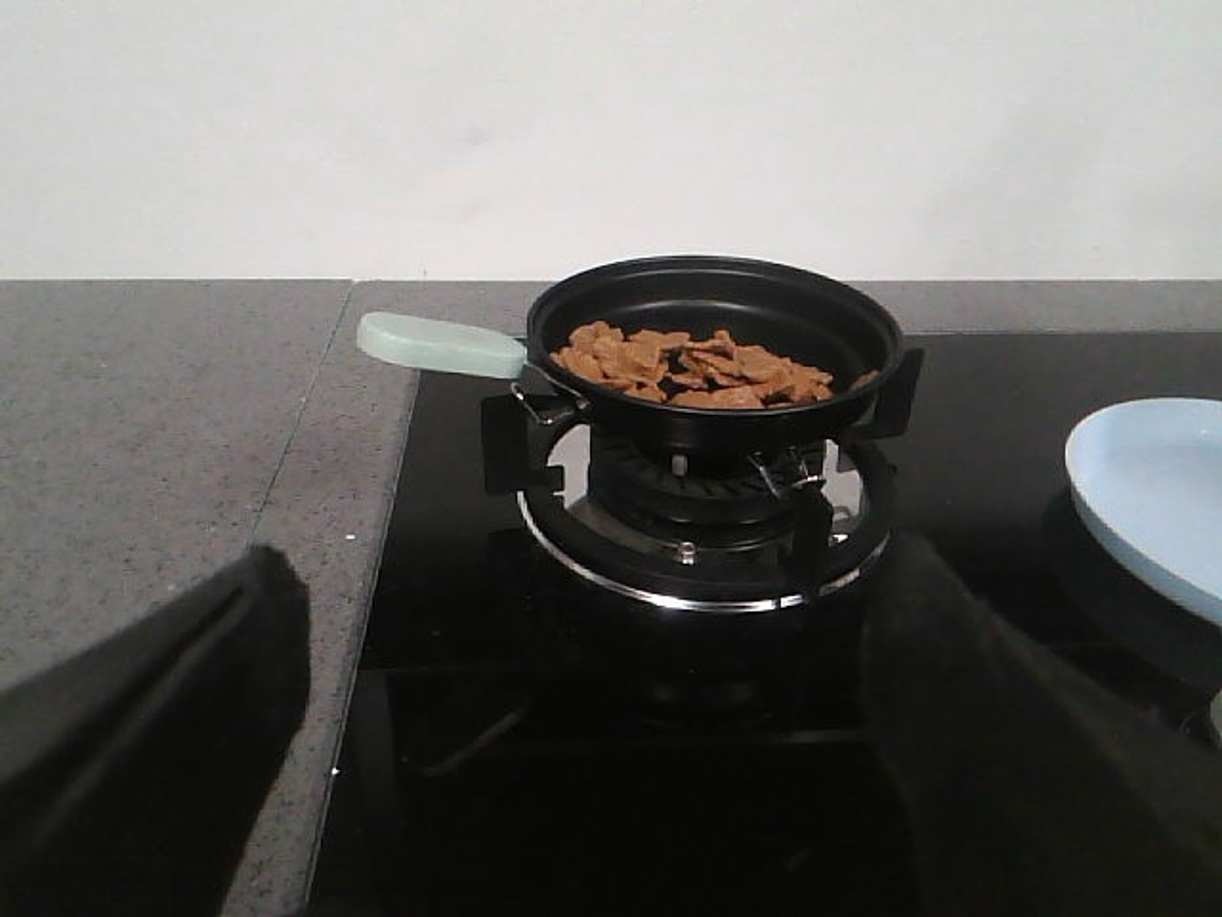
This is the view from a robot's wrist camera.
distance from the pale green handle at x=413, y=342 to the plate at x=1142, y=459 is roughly 37cm
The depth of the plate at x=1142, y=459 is 47cm.
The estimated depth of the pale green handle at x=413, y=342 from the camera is 33cm.
